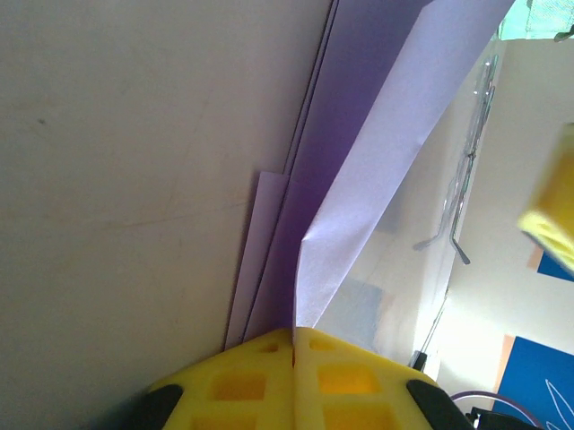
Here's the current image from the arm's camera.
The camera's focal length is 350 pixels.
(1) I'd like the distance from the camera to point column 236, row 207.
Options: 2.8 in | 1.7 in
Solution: 2.8 in
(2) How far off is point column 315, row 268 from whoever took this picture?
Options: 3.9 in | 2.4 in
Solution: 3.9 in
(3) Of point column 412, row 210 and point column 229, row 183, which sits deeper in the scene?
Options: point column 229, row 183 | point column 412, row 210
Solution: point column 412, row 210
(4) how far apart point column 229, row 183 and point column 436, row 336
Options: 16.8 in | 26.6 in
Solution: 26.6 in
